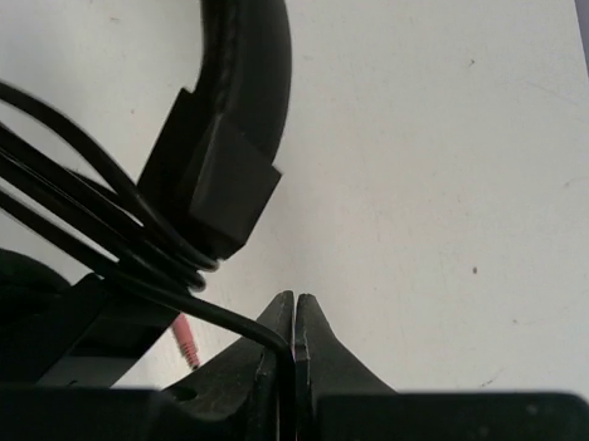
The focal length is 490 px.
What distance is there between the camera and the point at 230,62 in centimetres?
9.0

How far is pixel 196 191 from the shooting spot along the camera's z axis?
0.09 m

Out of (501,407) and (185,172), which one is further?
(185,172)

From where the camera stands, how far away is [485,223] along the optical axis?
48.1 cm

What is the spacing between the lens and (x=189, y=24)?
389 mm

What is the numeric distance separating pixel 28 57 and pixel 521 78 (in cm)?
45.3

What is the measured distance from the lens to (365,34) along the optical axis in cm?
44.7

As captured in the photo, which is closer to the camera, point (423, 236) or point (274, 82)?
point (274, 82)

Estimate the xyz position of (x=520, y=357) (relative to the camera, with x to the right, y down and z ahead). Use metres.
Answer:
(0.231, 0.140, 0.485)

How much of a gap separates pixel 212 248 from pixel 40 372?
1.60 inches

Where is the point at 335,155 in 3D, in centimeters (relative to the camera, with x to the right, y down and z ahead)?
(3.5, -5.6, 42.6)

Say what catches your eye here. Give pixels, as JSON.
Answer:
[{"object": "cord", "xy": [228, 317]}]

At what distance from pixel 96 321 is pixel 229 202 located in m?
0.03

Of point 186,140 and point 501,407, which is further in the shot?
point 186,140

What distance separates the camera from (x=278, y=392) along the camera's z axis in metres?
0.08

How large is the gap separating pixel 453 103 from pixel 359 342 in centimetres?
24.7

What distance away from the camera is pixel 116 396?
0.112 ft

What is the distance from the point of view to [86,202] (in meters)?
0.09
